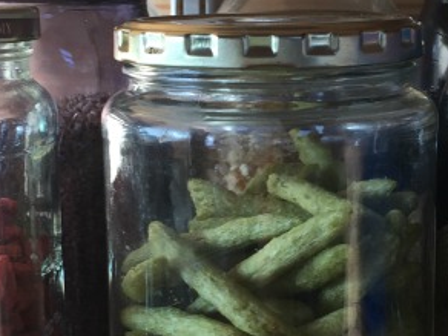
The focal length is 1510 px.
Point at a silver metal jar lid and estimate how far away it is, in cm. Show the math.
Location: (269, 42)
Endpoints: (115, 42), (419, 39)
Span in the image = √((419 - 115)² + (42 - 39)²) = 304 px
Physical span ≈ 8.3 cm
Distance from the camera = focal length × physical span / span in the image = 1510 × 8.3 / 304 = 41.2 cm
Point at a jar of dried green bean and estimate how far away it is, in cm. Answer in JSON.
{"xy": [269, 281], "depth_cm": 43.9}
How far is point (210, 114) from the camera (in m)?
0.439
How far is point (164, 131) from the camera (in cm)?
44.9
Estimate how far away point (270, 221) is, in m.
0.440
